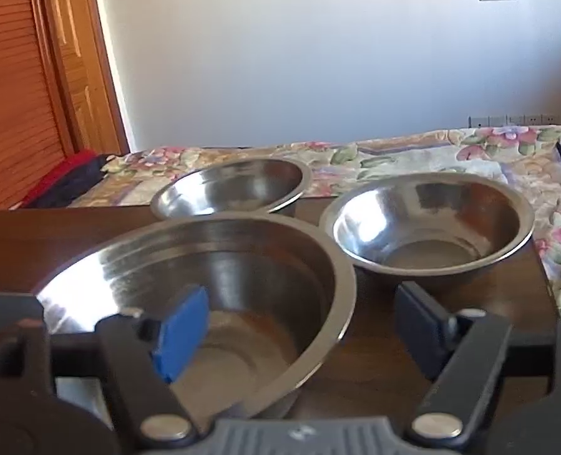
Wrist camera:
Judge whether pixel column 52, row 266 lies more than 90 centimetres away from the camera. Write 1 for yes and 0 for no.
0

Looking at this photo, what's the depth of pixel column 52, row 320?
18.6 centimetres

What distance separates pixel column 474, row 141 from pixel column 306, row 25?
105.1 centimetres

